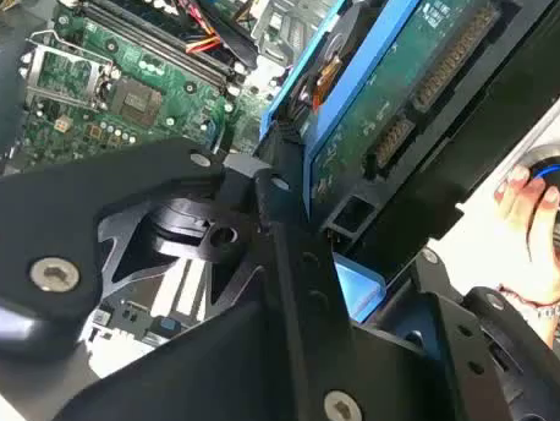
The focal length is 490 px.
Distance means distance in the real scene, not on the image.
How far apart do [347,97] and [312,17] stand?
0.31 metres

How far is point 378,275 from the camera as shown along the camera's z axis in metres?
0.12

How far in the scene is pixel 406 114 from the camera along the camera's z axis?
103mm

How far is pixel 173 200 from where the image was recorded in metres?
0.10

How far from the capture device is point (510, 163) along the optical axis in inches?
19.04

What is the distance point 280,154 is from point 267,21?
7.55 inches

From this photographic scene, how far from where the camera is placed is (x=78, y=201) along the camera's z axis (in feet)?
0.26

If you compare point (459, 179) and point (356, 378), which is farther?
point (459, 179)

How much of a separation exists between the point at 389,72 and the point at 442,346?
6.5cm

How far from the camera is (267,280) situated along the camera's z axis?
0.288 feet

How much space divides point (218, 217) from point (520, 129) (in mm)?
66

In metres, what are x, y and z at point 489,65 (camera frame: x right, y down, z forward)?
(0.041, -0.028, 0.093)

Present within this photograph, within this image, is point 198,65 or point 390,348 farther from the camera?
point 198,65

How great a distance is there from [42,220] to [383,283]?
79 millimetres

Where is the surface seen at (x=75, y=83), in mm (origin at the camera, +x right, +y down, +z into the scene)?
(-187, -116, 445)

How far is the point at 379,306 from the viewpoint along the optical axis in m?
0.12

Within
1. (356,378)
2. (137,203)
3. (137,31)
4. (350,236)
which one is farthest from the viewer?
(137,31)

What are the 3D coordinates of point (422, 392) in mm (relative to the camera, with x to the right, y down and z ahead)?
(24, 30, 81)

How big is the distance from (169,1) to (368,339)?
13.62 inches

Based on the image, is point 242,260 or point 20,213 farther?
point 242,260

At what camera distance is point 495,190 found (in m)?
0.50

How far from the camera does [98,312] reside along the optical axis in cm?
40.1

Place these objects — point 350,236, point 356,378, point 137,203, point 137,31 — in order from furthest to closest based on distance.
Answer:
point 137,31
point 350,236
point 137,203
point 356,378
